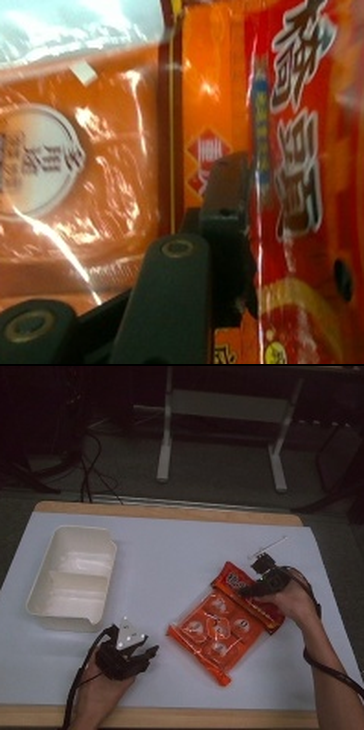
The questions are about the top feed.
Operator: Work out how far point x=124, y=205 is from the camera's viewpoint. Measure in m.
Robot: Close to 0.121 meters.
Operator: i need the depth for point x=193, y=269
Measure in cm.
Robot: I'd estimate 6.7 centimeters.
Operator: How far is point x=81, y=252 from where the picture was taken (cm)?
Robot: The depth is 12.2 centimeters.
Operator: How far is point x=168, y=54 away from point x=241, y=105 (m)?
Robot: Looks like 0.038 meters.
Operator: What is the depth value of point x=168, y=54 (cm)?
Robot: About 12.7 centimeters.
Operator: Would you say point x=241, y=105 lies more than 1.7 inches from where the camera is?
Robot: yes
